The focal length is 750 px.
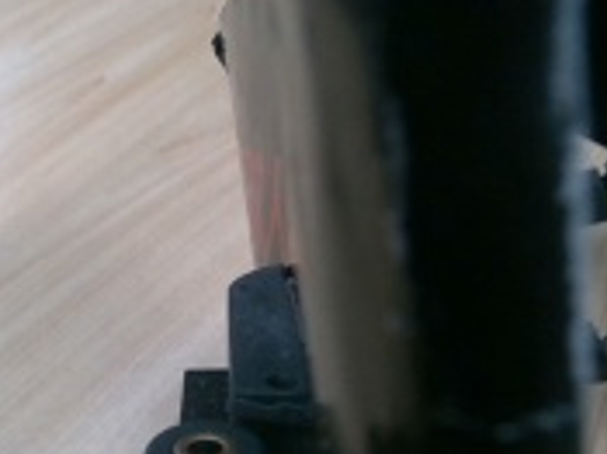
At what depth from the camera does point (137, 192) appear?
0.327 meters

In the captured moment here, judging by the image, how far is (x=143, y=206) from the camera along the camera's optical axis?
32.2 cm

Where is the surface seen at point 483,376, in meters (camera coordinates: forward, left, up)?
(0.049, -0.012, -0.010)

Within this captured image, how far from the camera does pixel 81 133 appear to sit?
0.347 m

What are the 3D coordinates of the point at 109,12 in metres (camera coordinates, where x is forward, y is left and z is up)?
(0.423, 0.110, 0.121)

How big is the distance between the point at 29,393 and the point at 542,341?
0.762ft

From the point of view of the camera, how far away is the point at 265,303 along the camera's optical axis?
11.4cm

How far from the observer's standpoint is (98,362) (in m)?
0.262

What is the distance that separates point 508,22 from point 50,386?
23.9 centimetres

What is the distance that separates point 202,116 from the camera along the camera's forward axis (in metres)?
0.374

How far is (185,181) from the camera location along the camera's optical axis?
0.338 metres

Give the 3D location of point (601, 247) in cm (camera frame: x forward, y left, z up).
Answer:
(35.7, -13.5, -1.0)

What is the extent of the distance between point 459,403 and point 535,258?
0.011m

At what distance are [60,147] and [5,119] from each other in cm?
3.3

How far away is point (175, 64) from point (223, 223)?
118 mm

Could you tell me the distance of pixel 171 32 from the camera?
42.0 centimetres

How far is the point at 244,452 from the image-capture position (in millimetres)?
72
